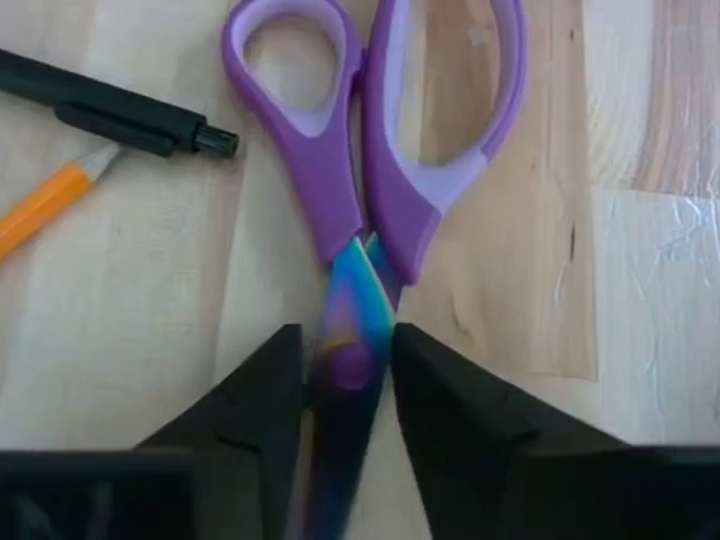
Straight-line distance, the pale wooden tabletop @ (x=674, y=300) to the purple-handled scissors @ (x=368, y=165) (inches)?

Approximately 2.9 inches

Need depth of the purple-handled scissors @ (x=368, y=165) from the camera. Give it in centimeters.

Approximately 10.1 centimeters

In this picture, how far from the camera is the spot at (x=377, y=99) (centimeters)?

Approximately 10.3 centimeters

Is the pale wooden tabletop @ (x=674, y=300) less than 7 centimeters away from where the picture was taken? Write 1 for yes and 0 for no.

0

